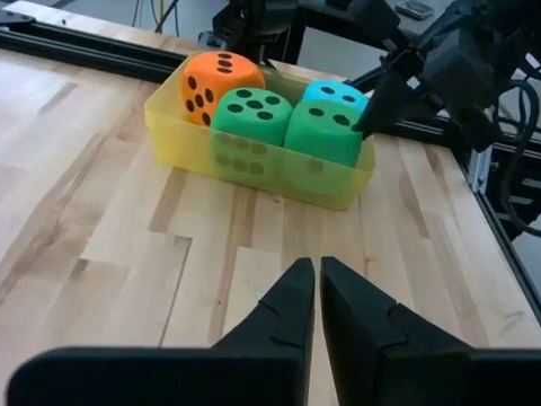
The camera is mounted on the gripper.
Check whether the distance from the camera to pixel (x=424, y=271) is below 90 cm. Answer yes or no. yes
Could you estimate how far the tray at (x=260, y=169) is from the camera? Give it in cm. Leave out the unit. 40.2
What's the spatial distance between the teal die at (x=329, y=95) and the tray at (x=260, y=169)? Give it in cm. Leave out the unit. 13.9
